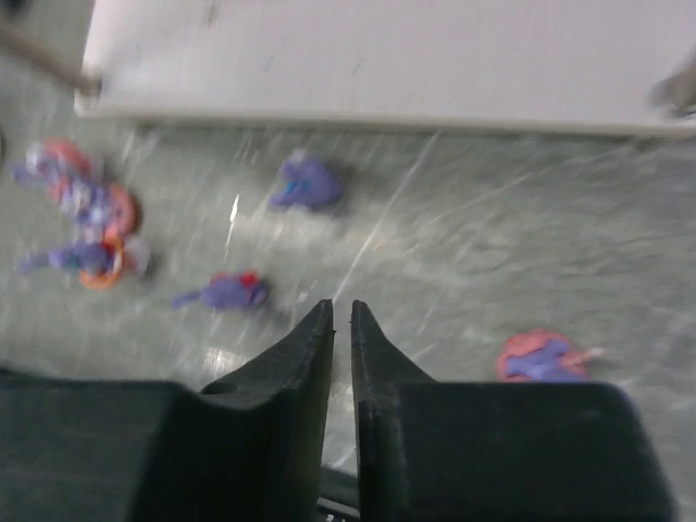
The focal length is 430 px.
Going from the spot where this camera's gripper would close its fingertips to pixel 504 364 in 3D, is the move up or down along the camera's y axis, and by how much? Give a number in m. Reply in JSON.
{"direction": "down", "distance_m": 0.059}

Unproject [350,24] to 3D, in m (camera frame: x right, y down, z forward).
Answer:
(-0.004, -0.180, 0.326)

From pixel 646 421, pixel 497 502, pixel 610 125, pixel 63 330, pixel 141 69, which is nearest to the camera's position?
pixel 497 502

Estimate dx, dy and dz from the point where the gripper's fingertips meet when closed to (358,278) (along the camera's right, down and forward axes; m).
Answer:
(0.007, -0.001, 0.217)

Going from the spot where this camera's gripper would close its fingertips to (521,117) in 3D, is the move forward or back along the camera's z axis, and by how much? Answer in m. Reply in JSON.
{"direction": "forward", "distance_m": 0.136}

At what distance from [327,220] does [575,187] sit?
0.667 ft

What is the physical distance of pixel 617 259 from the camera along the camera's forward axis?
317 millimetres

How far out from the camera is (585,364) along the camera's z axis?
0.314 metres

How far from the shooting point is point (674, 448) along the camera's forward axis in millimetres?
294

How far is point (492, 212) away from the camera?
345mm

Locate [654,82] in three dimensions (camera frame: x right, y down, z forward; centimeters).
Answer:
(18.8, -11.1, 26.7)

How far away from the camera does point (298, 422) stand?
0.081m

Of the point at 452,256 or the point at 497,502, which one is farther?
the point at 452,256

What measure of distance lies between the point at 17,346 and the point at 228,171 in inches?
11.92

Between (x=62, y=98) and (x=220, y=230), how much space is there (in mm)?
267

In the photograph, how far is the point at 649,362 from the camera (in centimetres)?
30.4

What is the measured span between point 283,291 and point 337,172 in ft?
0.386

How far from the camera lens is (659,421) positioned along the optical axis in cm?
29.8

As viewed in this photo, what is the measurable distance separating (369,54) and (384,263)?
0.536 feet

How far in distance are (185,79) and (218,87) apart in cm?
3.4

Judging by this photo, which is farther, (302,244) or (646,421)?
(302,244)

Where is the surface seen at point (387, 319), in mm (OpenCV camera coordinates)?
(26, 50, 356)

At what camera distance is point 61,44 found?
491 millimetres

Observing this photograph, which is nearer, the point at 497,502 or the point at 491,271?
the point at 497,502

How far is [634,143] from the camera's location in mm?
323

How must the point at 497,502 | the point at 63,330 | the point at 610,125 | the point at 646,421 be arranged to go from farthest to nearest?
the point at 63,330, the point at 646,421, the point at 610,125, the point at 497,502

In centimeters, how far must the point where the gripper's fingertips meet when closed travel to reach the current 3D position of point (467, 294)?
21.5
